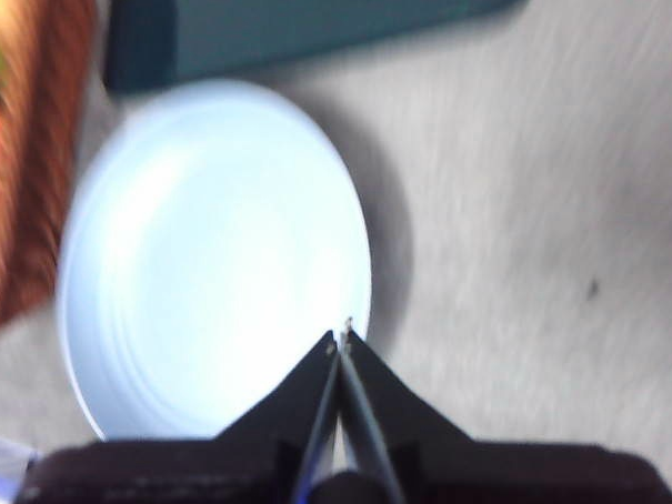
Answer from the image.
the blue plate at (210,260) or pixel (409,183) farther away: the blue plate at (210,260)
pixel (395,233) or pixel (88,355) farther away: pixel (88,355)
pixel (201,120) or pixel (449,432) farther away: pixel (201,120)
pixel (521,303) or pixel (73,110) farther away: pixel (73,110)
